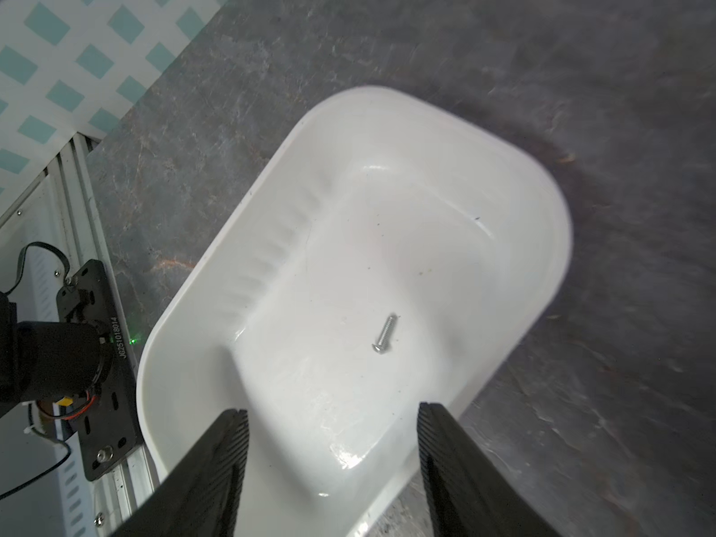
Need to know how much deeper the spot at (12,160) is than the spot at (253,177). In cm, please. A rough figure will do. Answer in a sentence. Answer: How much farther the spot at (12,160) is than the spot at (253,177) from the camera: 9 cm.
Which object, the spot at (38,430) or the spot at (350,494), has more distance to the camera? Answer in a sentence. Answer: Of the spot at (38,430) and the spot at (350,494), the one sitting further away is the spot at (38,430).
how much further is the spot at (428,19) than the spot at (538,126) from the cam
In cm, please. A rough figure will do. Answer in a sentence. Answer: Along the optical axis, the spot at (428,19) lies beyond the spot at (538,126) by 4 cm.
